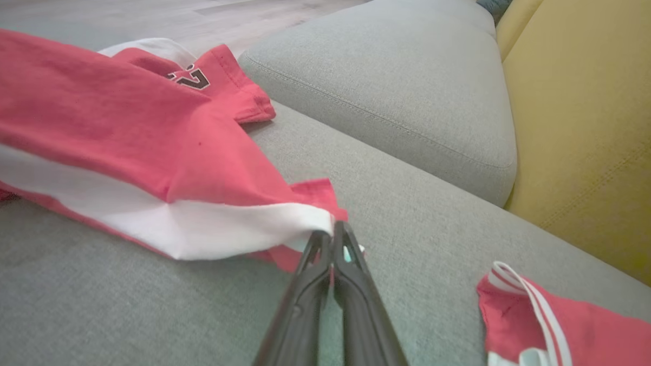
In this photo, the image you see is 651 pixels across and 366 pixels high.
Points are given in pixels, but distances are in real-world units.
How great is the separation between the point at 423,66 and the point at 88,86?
0.556 meters

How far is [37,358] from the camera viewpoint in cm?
10.6

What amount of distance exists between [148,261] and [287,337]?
128 mm

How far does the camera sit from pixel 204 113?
0.173 metres

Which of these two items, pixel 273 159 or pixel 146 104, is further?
pixel 273 159

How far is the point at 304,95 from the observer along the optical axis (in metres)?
0.471

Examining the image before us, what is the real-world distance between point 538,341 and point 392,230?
4.31 inches

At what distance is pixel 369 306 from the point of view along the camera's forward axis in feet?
0.211

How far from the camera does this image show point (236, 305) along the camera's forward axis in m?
0.140

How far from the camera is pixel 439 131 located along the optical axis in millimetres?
438

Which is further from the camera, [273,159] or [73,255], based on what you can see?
[273,159]

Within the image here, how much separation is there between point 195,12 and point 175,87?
1755mm

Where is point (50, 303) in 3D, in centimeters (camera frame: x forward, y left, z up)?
(12.3, 13.7, -5.9)

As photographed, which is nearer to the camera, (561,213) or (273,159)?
(273,159)

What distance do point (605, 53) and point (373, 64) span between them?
37.5cm

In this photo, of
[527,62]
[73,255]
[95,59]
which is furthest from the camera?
[527,62]

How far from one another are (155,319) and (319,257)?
10.5 cm

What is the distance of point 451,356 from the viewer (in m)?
0.142

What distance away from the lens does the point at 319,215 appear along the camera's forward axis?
10.1 cm

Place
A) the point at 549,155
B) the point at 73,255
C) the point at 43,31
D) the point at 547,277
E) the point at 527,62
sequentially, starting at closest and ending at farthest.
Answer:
the point at 73,255 < the point at 547,277 < the point at 549,155 < the point at 527,62 < the point at 43,31

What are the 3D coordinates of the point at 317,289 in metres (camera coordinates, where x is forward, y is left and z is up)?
(0.073, 0.002, -0.030)

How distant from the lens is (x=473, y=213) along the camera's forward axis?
10.07 inches

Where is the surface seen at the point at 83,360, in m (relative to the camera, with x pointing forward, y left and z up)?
(0.109, 0.110, -0.080)
